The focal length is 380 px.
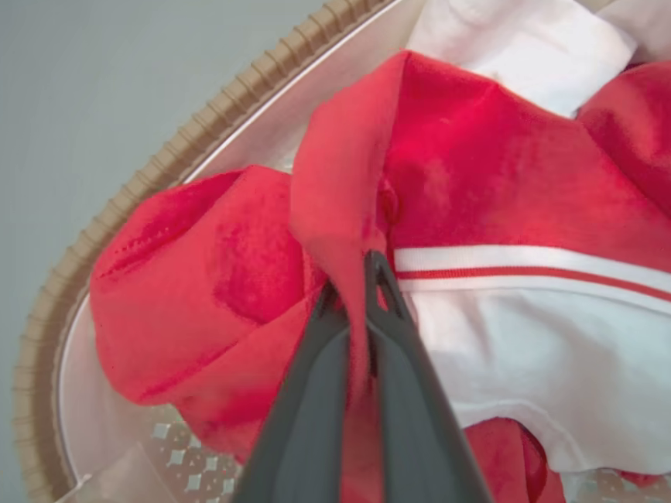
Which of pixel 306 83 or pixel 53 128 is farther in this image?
pixel 53 128

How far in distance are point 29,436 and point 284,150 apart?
132mm

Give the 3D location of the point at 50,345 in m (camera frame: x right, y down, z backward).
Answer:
(-0.095, 0.031, -0.128)

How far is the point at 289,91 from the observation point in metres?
0.147

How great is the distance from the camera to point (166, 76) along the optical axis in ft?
0.963

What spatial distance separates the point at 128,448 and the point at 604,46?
241 mm

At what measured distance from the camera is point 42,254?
11.32 inches

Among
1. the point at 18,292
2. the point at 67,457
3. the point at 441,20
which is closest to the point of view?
the point at 67,457

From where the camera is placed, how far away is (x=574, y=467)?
0.550 feet

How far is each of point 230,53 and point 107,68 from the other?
101 mm

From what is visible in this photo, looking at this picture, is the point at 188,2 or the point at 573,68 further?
the point at 188,2

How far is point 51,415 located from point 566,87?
0.219 m

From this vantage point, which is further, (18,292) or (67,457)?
(18,292)

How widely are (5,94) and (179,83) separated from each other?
0.149m

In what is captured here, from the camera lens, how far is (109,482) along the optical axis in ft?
0.429

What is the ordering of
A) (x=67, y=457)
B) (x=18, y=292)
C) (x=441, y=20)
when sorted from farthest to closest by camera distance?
(x=18, y=292) > (x=441, y=20) > (x=67, y=457)

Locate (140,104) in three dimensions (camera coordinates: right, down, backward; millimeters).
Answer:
(-151, -115, -293)

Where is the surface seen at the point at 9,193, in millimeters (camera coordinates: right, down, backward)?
(-253, -45, -294)

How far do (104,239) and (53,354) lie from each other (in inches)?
1.65

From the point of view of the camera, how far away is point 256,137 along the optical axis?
150 millimetres

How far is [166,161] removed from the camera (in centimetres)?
13.4

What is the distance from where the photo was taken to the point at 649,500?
0.147m

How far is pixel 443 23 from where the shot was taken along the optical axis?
5.68 inches
